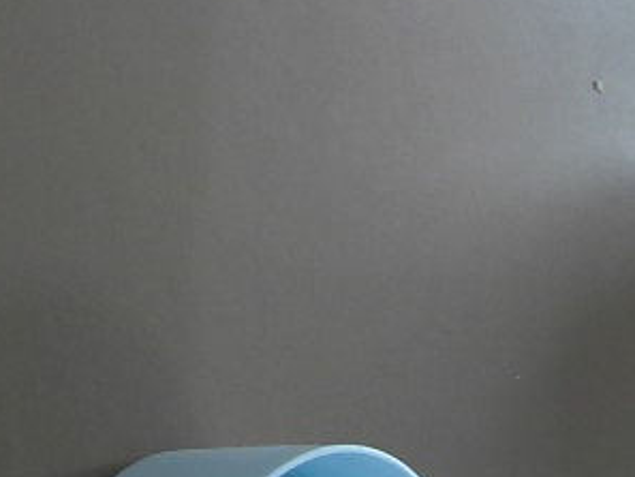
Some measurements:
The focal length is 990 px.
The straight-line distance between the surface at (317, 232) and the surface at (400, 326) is 48 millimetres.
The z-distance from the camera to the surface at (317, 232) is 333 millimetres.
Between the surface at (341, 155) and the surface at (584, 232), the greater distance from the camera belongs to the surface at (584, 232).
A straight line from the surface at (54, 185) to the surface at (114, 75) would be 38 millimetres long.
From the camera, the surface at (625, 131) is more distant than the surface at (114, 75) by 148 millimetres.
